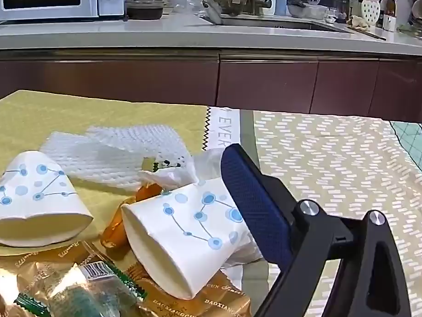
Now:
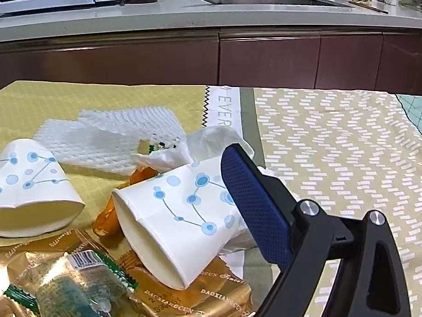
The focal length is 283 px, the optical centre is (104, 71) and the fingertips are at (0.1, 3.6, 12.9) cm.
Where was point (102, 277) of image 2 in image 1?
[113, 287]
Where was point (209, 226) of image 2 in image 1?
[215, 241]
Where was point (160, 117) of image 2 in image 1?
[164, 136]
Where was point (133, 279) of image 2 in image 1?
[142, 289]
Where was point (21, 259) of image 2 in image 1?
[30, 269]
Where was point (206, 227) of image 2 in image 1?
[212, 242]
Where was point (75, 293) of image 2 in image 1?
[85, 302]
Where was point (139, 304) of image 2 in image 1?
[148, 313]
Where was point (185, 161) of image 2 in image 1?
[191, 180]
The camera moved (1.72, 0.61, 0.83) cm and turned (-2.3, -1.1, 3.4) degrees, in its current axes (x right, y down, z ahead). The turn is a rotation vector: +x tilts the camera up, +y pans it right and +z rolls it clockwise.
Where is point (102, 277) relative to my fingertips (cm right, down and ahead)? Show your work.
Match in image 1: (113, 287)
Lens distortion: too large to triangulate
Depth by eye ≈ 13.7 cm
Right of the camera ≈ -0.2 cm
Down from the camera ≈ 12.4 cm
From the fingertips = (right, down, depth) − fingertips = (-0.2, 12.4, 13.7) − (0.1, 3.6, 12.9) = (-0.3, 8.8, 0.8) cm
Is that point where the fingertips would close? no
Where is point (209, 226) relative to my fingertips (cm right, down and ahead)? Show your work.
Match in image 1: (215, 241)
Lens distortion: too large to triangulate
Depth by eye ≈ 13.7 cm
Right of the camera ≈ 6.0 cm
Down from the camera ≈ 8.9 cm
From the fingertips = (right, down, depth) − fingertips = (6.0, 8.9, 13.7) − (0.1, 3.6, 12.9) = (5.9, 5.3, 0.8) cm
Is that point where the fingertips would close? no
